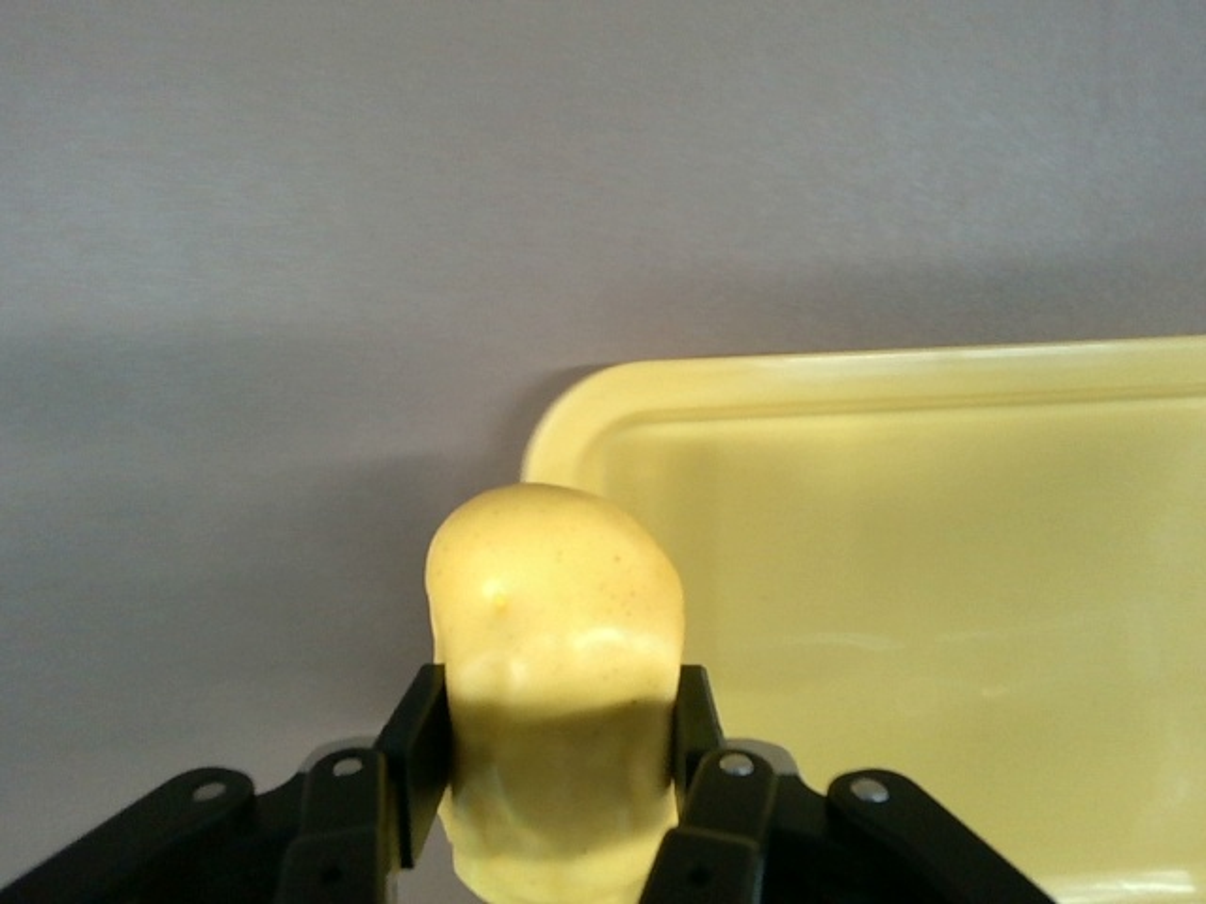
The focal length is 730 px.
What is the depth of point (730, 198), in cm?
22.0
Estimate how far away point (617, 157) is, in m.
0.22
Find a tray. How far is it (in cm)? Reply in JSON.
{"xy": [935, 547], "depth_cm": 25.0}
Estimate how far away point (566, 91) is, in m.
0.21
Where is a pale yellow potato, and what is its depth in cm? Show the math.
Pixel: (554, 594)
Opposite edges: (449, 694), (675, 694)
Size in pixels = 675 - 449 = 226 px
Actual size: about 4.5 cm
Depth = focal length * actual size / size in pixels = 730 * 4.5 / 226 = 14.5 cm
